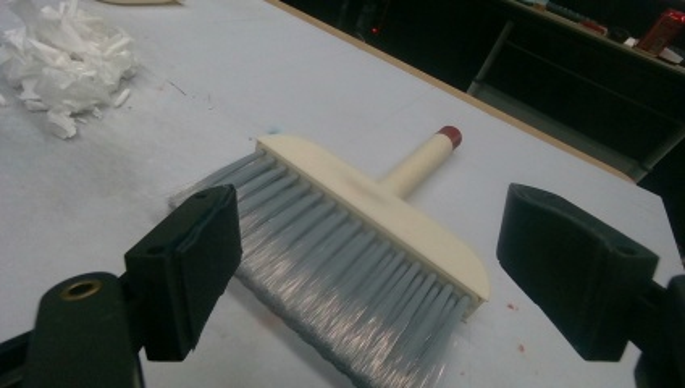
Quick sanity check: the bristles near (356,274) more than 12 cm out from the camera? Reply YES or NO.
YES
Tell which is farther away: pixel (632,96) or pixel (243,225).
pixel (632,96)
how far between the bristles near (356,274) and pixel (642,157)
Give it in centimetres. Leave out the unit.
173.0
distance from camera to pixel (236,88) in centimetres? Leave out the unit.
30.7
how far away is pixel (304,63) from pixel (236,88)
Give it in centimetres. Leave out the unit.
11.1
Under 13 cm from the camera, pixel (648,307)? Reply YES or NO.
YES
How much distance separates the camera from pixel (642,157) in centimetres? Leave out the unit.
140.3
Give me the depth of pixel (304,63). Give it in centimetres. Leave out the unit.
39.0
